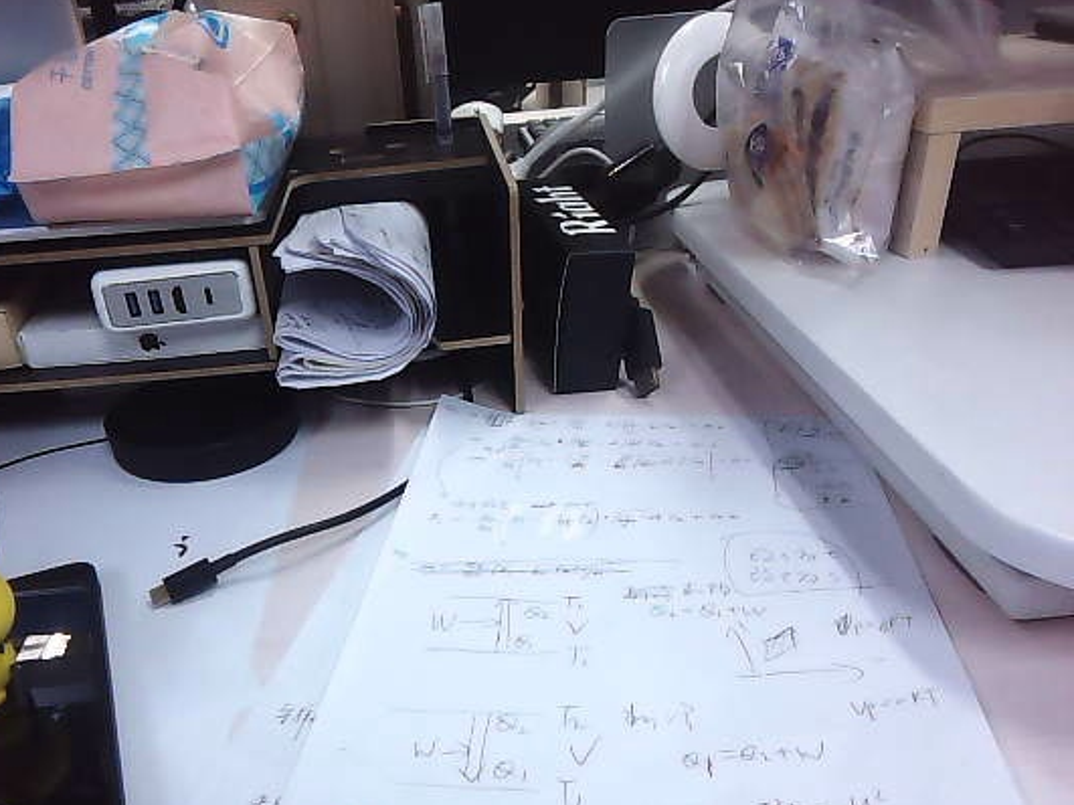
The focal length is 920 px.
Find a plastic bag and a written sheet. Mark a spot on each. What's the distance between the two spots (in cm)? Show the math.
Plastic bag: pixel (816, 96), depth ≈ 45.2 cm
Written sheet: pixel (650, 698), depth ≈ 30.7 cm
Difference in the image plane ≈ 28.4 cm
Depth difference = 45.2 − 30.7 = 14.5 cm
Straight-line distance = √(difference in the image plane² + depth difference²) = √(28.4² + 14.5²) = 31.9 cm
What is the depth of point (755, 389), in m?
0.50
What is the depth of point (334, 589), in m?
0.37
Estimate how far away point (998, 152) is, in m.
0.55
